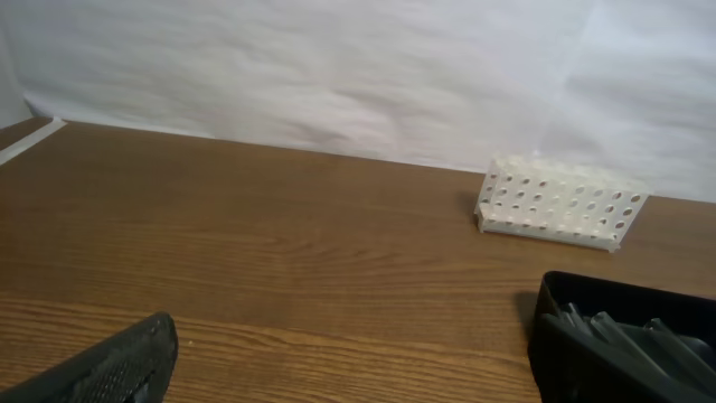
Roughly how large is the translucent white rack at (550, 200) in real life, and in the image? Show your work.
Actual size ≈ 19.0 cm
Opposite edges: (481, 190), (636, 214)
Size in pixels = sqrt((636 - 481)^2 + (214 - 190)^2) = 157 px
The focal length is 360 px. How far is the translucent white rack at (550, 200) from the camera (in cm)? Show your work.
Depth = focal length * actual size / size in pixels = 360 * 19.0 / 157 = 43.6 cm
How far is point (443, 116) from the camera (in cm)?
60.3
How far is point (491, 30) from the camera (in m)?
0.537
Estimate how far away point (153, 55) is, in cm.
58.8
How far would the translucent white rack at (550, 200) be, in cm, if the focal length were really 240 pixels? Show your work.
Depth = focal length * actual size / size in pixels = 240 * 19.0 / 157 = 29.0 cm
